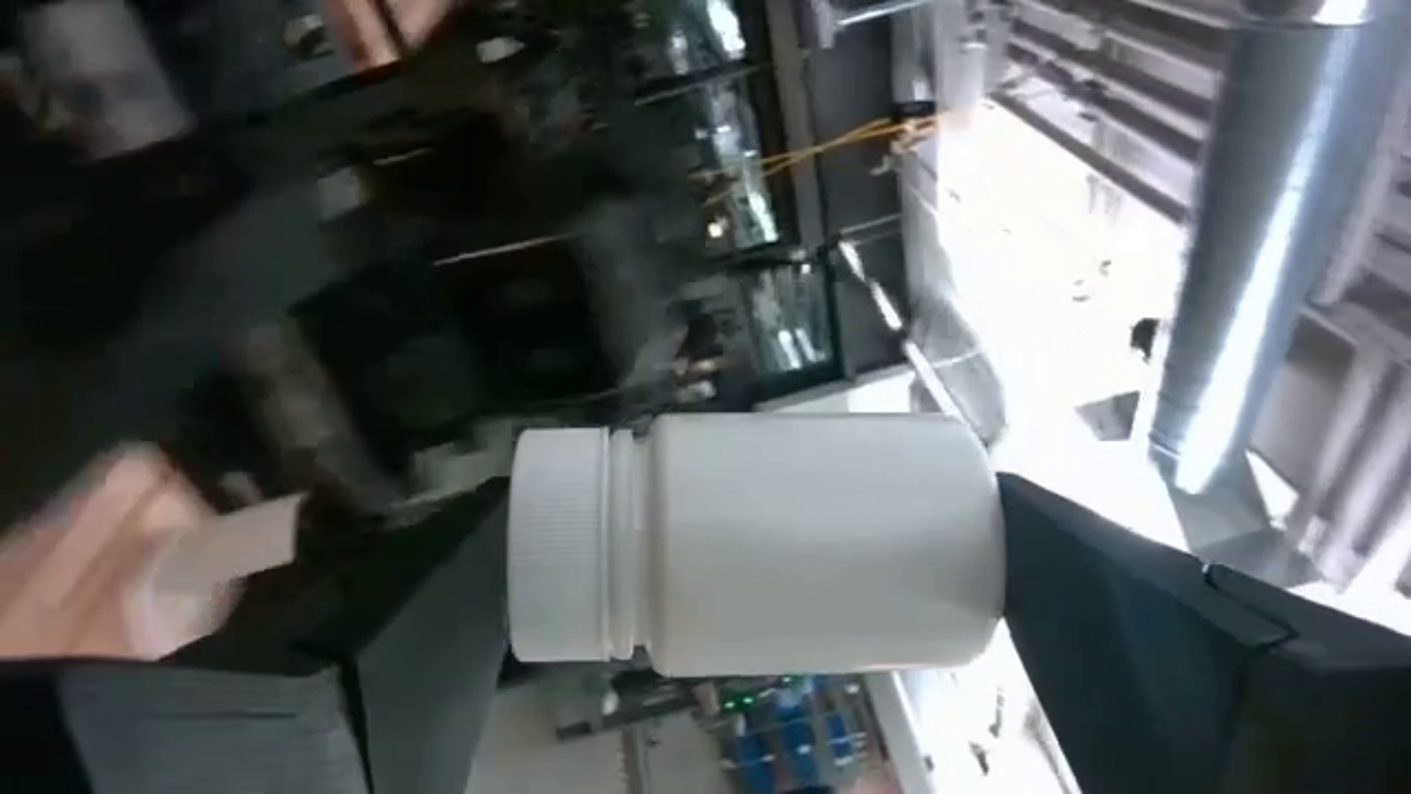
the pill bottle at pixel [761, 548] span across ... 1.5 inches
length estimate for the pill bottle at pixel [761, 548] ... 2.7 inches
